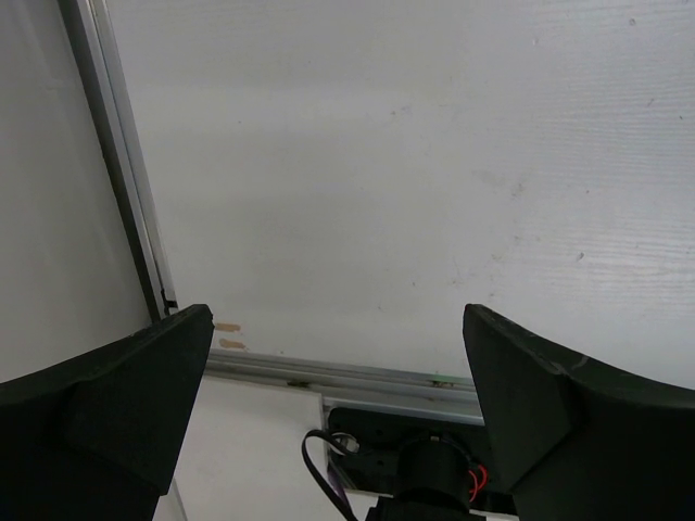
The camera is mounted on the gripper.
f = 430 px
viewer distance to the metal rail @ <121, 195> (mm)	363
pixel <265, 361> depth estimate (mm)	396
closest to lens, pixel <629, 433> or pixel <245, 371>	pixel <629, 433>
